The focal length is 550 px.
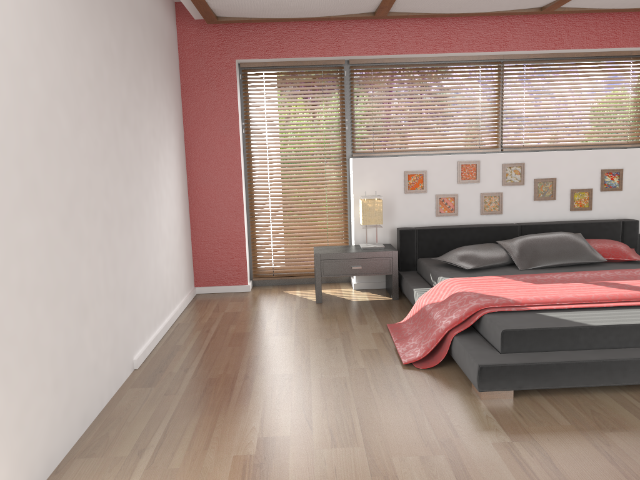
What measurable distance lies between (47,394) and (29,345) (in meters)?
0.25

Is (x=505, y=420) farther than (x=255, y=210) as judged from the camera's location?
No

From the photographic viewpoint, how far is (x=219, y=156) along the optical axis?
5.02m

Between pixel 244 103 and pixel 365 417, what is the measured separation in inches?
134

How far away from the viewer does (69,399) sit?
2.41 m

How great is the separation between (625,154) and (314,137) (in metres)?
2.83

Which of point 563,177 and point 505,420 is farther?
point 563,177

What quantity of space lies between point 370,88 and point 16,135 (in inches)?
145

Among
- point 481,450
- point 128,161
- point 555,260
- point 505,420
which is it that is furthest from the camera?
point 555,260

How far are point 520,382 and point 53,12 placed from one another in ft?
8.98

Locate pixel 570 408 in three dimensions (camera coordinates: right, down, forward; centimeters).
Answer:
(119, 80, 262)

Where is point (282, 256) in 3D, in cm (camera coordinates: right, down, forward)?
(-36, 16, 536)

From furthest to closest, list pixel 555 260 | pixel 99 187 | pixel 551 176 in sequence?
pixel 551 176, pixel 555 260, pixel 99 187

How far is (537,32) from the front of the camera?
16.2 ft

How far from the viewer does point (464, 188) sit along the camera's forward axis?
16.5 feet

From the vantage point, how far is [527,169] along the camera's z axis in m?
5.02

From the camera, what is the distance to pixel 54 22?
2410 mm

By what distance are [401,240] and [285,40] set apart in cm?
204

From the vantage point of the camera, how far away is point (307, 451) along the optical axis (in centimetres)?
232

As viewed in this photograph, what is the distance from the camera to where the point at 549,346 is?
2.85m

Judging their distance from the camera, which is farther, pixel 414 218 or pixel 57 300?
pixel 414 218

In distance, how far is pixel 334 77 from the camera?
518cm

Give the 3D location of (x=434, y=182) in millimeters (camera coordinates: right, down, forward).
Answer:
(1032, -523, 5013)
